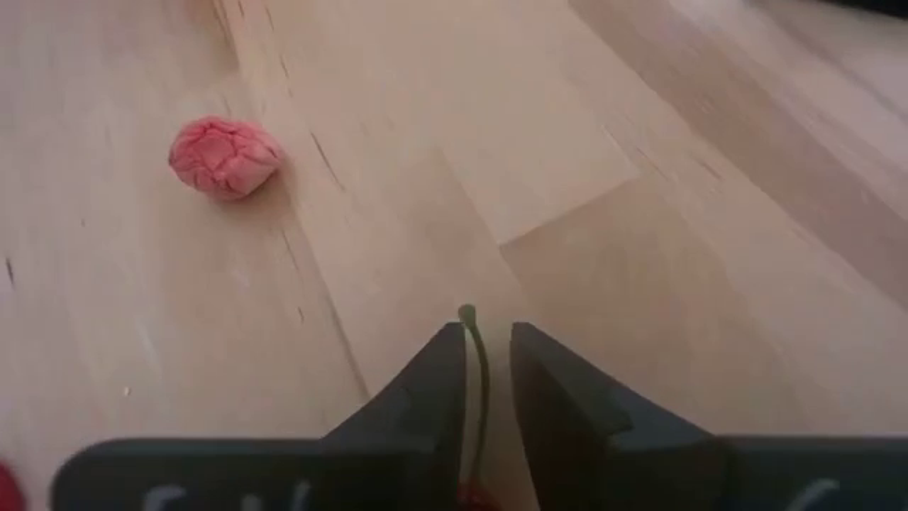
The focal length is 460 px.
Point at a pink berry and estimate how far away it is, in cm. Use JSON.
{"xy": [224, 156], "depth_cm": 12.6}
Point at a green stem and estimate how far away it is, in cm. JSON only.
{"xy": [483, 372], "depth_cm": 11.2}
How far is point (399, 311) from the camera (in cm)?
12.1
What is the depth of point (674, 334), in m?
0.111
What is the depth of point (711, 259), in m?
0.117
